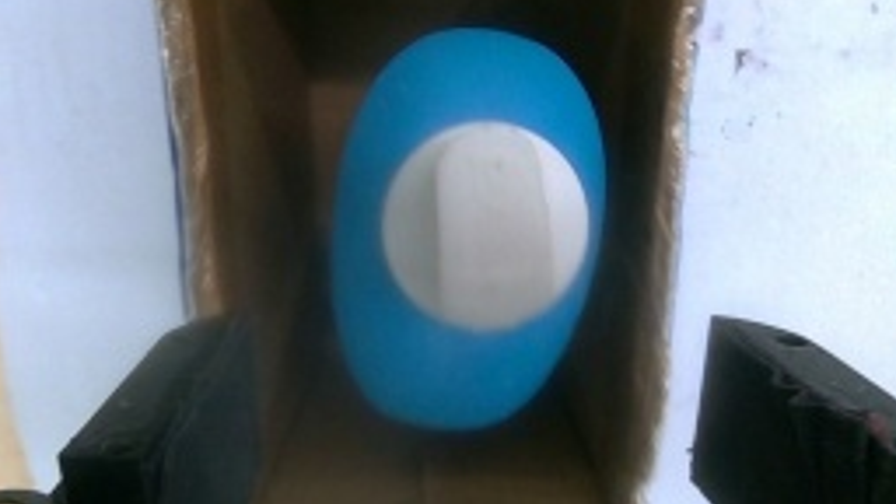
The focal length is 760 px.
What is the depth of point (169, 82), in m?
0.142
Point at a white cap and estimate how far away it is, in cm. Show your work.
Location: (488, 204)
Edges: (383, 225), (586, 225)
Apparent size = 586 - 383 = 203 px
Real size ≈ 3.2 cm
Distance from the camera = focal length * real size / apparent size = 760 * 3.2 / 203 = 12.0 cm
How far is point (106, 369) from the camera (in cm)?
33.9
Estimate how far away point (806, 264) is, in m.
0.313
